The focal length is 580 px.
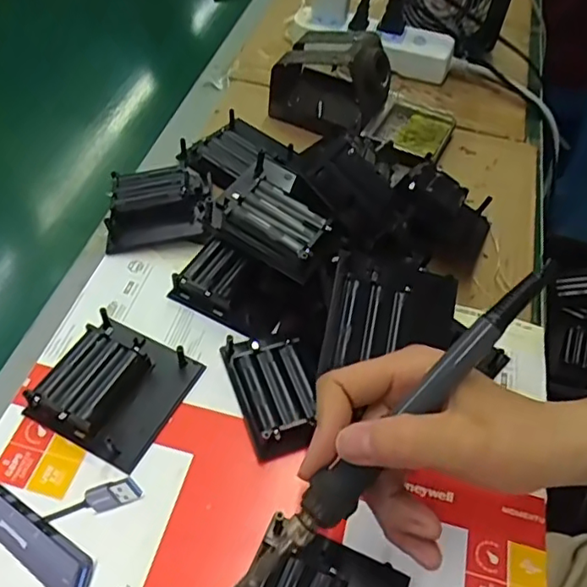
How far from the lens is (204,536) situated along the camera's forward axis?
1.035 feet

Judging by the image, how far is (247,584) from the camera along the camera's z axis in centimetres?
25.6

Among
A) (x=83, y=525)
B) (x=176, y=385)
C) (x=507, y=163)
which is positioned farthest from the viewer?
(x=507, y=163)

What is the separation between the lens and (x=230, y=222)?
0.361 metres

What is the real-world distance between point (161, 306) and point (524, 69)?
0.437 meters

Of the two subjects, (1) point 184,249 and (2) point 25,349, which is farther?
(1) point 184,249

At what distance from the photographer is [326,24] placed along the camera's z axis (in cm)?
58.8

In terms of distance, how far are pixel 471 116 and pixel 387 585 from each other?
0.434 metres

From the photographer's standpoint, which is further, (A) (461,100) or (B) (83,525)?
(A) (461,100)

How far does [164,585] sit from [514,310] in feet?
0.723

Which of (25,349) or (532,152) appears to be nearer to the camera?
(25,349)

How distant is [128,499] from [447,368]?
0.189 metres

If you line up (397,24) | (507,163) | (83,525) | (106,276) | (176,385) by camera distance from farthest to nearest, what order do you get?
(397,24) → (507,163) → (106,276) → (176,385) → (83,525)

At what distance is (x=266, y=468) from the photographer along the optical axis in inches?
13.26

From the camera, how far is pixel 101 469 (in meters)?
0.332

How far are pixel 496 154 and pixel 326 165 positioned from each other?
25.7 centimetres

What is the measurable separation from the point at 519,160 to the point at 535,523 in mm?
323

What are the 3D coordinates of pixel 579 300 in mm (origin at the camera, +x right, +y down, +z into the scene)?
(425, 11, 867)

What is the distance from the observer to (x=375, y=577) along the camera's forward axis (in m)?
0.303

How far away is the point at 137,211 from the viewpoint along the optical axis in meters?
0.445

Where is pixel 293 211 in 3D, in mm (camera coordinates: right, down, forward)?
(0, -51, 367)

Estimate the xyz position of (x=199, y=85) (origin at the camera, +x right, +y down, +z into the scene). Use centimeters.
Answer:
(-9.6, -21.2, 59.5)

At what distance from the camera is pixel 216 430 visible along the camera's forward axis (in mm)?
351
